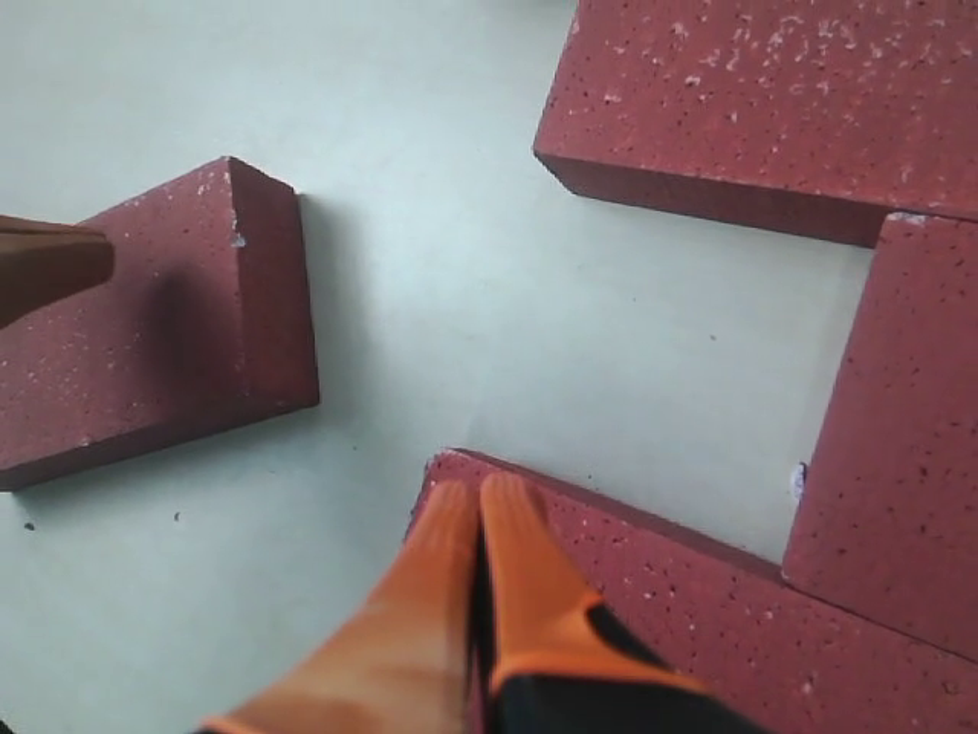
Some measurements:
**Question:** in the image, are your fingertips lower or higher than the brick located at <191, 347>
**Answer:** In the image, the fingertips appear lower than the brick located at <191, 347>.

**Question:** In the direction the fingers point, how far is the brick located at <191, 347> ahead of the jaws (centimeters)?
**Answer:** The along-axis distance from the fingertips to the brick located at <191, 347> works out to 21.7 cm.

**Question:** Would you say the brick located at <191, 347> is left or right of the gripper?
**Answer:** Measured against the claw, the brick located at <191, 347> lies left.

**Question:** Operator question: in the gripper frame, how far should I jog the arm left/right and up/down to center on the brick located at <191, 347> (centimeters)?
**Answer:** To center the brick located at <191, 347> on the tool axis, the gripper moves 13.0 cm left and 5.2 cm down.

